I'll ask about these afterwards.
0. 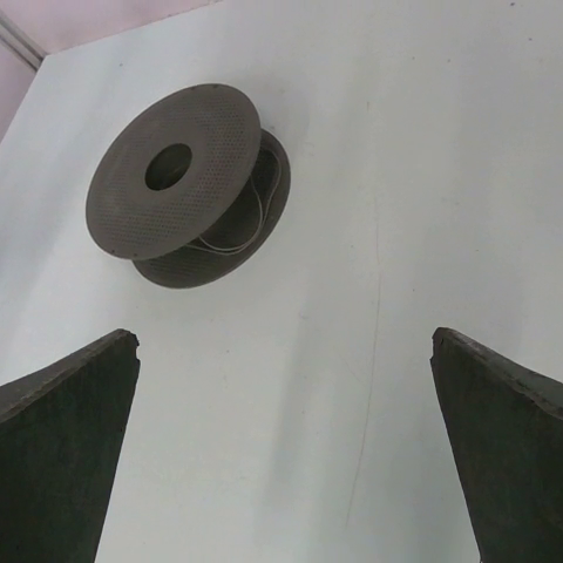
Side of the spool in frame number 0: left.
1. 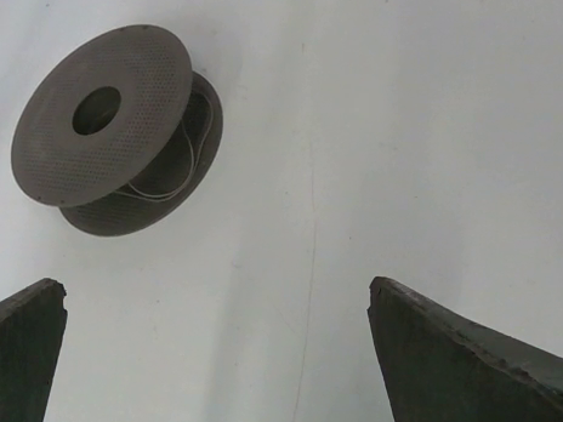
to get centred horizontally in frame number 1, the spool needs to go right.
